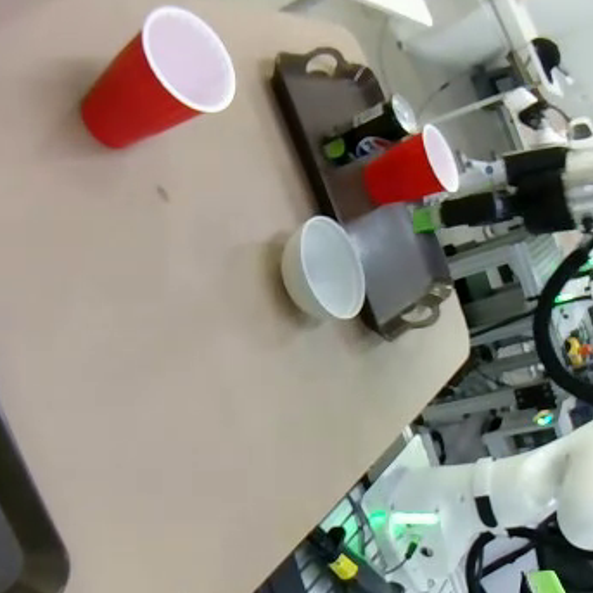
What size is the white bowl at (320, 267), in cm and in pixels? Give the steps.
Actual size: about 11.6 cm
Edge pixels: (323, 216), (323, 318)
Apparent size = 318 - 216 = 102 px
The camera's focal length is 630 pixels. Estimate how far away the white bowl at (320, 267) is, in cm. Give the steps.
Depth = focal length * actual size / apparent size = 630 * 11.6 / 102 = 71.6 cm
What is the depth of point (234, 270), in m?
0.64
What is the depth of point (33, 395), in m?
0.43
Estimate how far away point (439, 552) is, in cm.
104.1
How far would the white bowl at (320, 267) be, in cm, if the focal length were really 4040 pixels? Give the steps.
Depth = focal length * actual size / apparent size = 4040 * 11.6 / 102 = 459.5 cm
